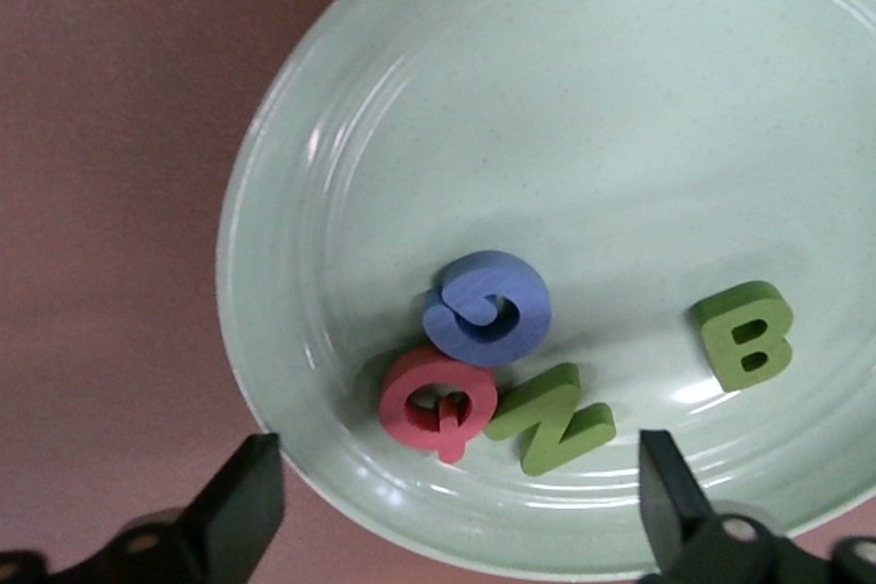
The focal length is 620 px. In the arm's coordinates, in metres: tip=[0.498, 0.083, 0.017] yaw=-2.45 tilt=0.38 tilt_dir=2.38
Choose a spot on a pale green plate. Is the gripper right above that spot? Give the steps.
Pale green plate: at (681, 66)
Where the gripper would land: (460, 417)
Offset right in the image ≈ 0.052 m
Offset up in the image ≈ 0.094 m
Image right, in the arm's axes = (cos(yaw), sin(yaw)) = (cos(-2.45), sin(-2.45)) = (-0.770, -0.638)
Image up, in the arm's axes = (-sin(yaw), cos(yaw)) = (0.638, -0.770)
Move = offset right × image right + offset up × image up = 0.052 × (-0.770, -0.638) + 0.094 × (0.638, -0.770) = (0.020, -0.106) m
Goal = tip + move = (0.498, 0.083) + (0.020, -0.106) = (0.518, -0.023) m
Distance to move = √(0.020² + (-0.106)²) = 0.108 m
Lined up (within 0.02 m)? 0.108 ≥ 0.02, so no
